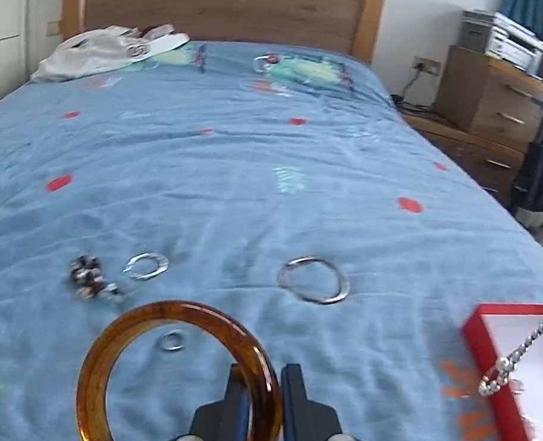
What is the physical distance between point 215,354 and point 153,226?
0.19 meters

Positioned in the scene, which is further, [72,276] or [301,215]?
[301,215]

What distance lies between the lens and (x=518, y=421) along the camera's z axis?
22.2cm

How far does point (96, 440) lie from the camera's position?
0.332 ft

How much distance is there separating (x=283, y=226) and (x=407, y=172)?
385 mm

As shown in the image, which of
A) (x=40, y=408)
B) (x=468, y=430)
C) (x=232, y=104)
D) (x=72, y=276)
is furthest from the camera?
(x=232, y=104)

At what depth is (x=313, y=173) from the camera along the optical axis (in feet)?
2.02

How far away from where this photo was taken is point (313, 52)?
1.45 m

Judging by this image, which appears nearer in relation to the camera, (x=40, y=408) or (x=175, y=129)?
(x=40, y=408)

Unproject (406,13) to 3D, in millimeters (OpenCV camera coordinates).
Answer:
(703, -1126, 1629)

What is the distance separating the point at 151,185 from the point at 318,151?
35.0cm

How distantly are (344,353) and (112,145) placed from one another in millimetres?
527

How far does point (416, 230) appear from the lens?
0.50 metres

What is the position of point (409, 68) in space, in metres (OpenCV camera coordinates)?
(0.750, -0.864, 1.802)

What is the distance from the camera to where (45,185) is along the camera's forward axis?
46.0 cm

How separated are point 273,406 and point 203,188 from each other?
426 millimetres

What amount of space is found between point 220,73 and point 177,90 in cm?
31.0

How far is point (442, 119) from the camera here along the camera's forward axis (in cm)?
174.3

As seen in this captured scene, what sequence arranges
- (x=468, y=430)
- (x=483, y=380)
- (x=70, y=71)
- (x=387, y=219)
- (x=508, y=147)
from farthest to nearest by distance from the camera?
(x=508, y=147) > (x=70, y=71) > (x=387, y=219) > (x=483, y=380) > (x=468, y=430)

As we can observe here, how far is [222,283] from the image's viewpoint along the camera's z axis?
351 millimetres

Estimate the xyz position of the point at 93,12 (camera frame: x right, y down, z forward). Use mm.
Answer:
(-857, -1077, 1451)

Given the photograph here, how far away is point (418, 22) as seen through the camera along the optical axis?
1656mm

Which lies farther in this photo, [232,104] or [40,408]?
[232,104]
